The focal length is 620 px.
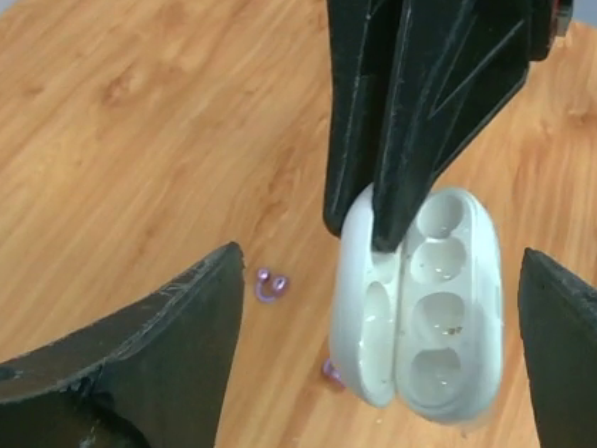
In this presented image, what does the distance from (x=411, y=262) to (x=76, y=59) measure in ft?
1.791

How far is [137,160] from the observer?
0.571 meters

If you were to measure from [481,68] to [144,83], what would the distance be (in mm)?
496

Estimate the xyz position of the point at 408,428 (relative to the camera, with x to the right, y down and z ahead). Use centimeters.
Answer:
(8.4, 15.4, 46.6)

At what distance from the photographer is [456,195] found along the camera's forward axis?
171 millimetres

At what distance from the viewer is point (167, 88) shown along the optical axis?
0.613 meters

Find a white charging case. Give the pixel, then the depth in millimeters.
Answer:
(431, 317), 160 millimeters

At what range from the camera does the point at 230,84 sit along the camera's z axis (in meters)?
0.621

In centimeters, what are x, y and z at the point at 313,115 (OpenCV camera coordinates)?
(1.6, -10.7, 60.9)

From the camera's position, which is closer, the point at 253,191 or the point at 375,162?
the point at 375,162

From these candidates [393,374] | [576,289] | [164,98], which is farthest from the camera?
[164,98]

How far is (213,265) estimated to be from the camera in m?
0.131

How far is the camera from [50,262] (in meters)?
0.519

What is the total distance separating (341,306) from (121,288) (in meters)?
0.383

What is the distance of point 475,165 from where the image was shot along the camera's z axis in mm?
591

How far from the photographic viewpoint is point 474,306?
0.153 m

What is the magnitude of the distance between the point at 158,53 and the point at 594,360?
0.606 metres

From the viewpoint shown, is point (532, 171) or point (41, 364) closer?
point (41, 364)
